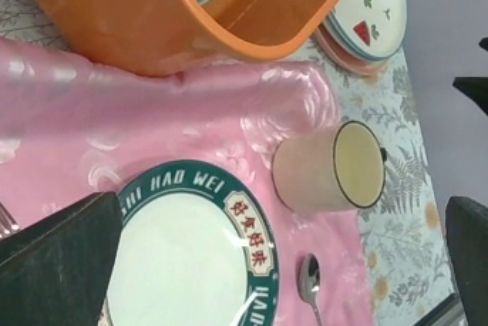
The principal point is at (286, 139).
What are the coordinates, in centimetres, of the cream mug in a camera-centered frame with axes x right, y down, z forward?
(3.9, 2.9, 53.0)
